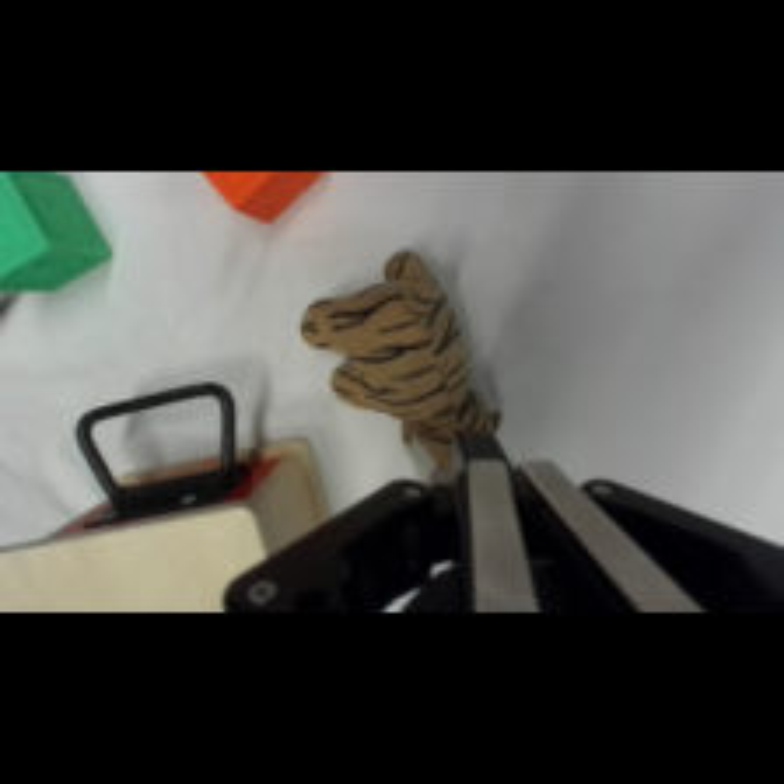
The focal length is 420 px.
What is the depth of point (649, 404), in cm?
27.4
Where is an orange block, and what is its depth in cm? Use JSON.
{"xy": [264, 190], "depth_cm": 22.4}
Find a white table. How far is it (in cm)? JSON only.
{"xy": [649, 299], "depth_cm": 26.1}
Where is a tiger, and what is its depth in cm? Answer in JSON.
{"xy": [400, 358], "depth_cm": 20.6}
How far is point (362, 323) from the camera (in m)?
0.209
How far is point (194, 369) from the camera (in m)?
0.292
